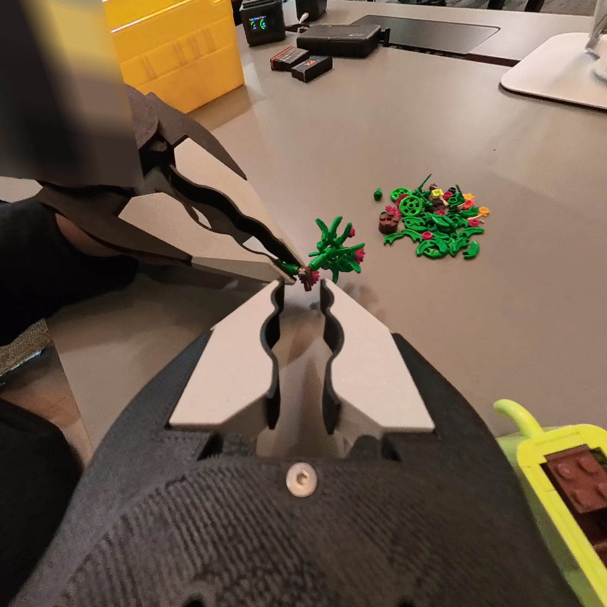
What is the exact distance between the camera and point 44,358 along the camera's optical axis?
0.257 meters

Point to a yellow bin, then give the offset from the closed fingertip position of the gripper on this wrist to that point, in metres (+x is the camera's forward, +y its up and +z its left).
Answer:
(177,56), offset (0.182, 0.311, 0.166)

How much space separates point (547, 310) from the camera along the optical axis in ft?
0.543

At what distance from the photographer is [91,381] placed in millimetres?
187

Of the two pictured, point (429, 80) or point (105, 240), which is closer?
point (105, 240)

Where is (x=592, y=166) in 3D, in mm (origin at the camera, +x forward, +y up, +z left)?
(221, 119, -250)

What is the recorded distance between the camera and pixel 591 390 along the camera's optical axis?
0.140m

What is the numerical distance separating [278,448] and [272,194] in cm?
23.1

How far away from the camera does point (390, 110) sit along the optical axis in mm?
314

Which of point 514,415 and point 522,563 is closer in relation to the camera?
point 522,563

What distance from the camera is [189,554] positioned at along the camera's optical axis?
0.041 meters

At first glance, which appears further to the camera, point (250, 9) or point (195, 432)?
point (250, 9)

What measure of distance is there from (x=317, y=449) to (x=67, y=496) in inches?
6.61

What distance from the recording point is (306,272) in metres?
0.161

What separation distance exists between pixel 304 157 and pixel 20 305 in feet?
0.984

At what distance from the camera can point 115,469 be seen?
5.5 cm

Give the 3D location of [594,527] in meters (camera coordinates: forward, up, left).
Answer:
(0.100, -0.088, -0.115)

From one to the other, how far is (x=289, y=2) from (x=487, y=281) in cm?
83.2
